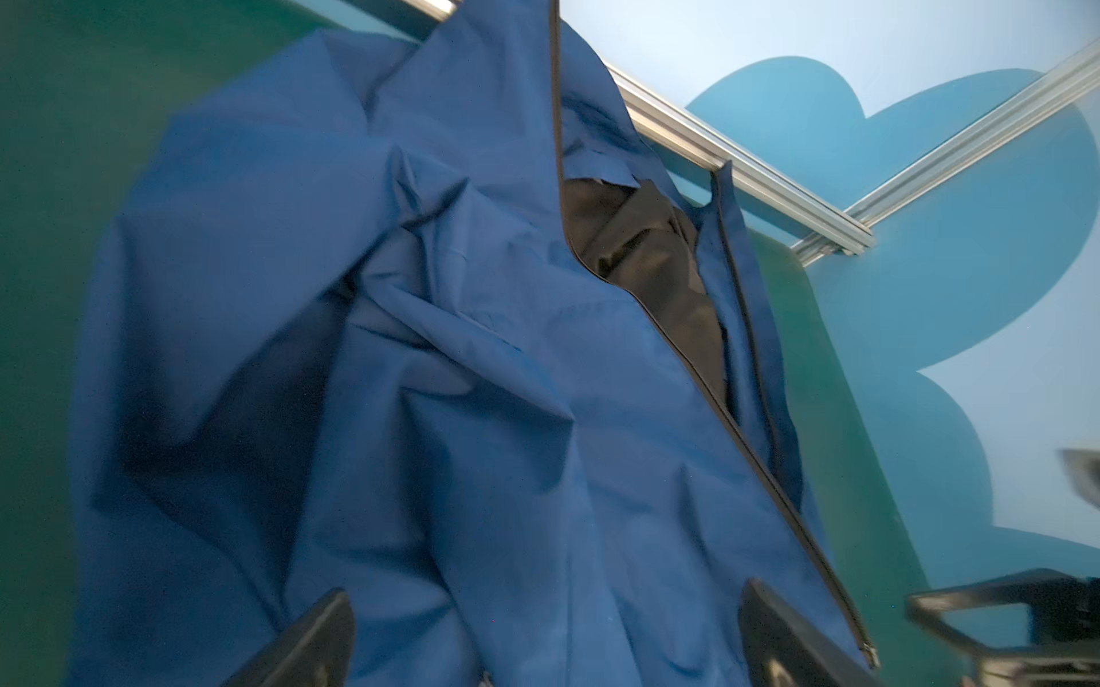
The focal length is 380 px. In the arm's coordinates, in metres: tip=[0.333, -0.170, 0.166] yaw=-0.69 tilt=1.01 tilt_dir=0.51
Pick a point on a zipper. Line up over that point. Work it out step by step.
Zipper: pixel (788, 511)
Going straight down, the gripper lands at: (425, 591)
Error right in the image ≈ 0.251 m
Error up in the image ≈ 0.043 m
Image right, in the arm's axes = (cos(yaw), sin(yaw)) = (cos(-0.69), sin(-0.69)) = (0.771, -0.637)
Image up, in the arm's axes = (-sin(yaw), cos(yaw)) = (0.637, 0.771)
Move = error right × image right + error up × image up = 0.251 × (0.771, -0.637) + 0.043 × (0.637, 0.771) = (0.221, -0.127) m
New position = tip + move = (0.333, -0.170) + (0.221, -0.127) = (0.554, -0.297) m
Distance to move = √(0.221² + (-0.127)²) = 0.255 m
Lined up before moving (within 0.02 m)? 0.255 ≥ 0.02, so no
